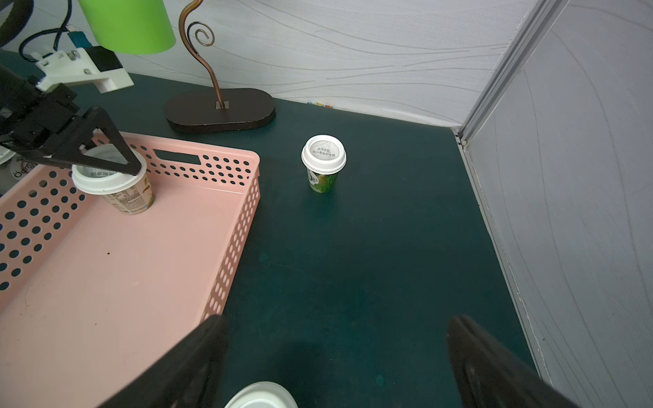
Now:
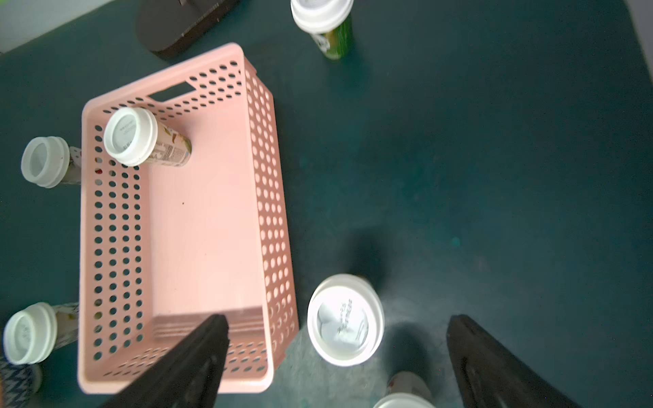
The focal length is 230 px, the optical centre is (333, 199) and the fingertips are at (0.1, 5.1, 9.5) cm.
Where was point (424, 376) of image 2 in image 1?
out of view
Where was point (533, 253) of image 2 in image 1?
out of view
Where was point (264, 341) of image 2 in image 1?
out of view
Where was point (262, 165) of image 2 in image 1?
[230, 247]
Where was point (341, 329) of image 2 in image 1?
out of view
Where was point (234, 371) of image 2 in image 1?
out of view
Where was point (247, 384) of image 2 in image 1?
out of view
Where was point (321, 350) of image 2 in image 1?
out of view
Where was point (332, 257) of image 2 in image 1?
[254, 368]
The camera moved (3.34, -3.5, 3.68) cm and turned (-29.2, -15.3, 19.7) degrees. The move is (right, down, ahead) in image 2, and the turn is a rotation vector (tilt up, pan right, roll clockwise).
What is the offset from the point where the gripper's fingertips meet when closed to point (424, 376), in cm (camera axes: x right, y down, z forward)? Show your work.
In image 1: out of view, so can't triangulate
Estimated depth ≈ 24.9 cm
Right of the camera ≈ 9.9 cm
Down from the camera ≈ 18.0 cm
Offset = (right, down, depth) − fingertips = (9.9, 18.0, 24.9) − (0.1, 5.1, 9.5) = (9.8, 12.9, 15.4) cm
Between the fingers? no
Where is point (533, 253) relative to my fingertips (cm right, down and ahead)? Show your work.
In image 1: out of view, so can't triangulate
Estimated depth ≈ 23.9 cm
Right of the camera ≈ 20.9 cm
Down from the camera ≈ 5.3 cm
Offset = (right, down, depth) − fingertips = (20.9, 5.3, 23.9) − (0.1, 5.1, 9.5) = (20.8, 0.2, 14.4) cm
Between the fingers? no
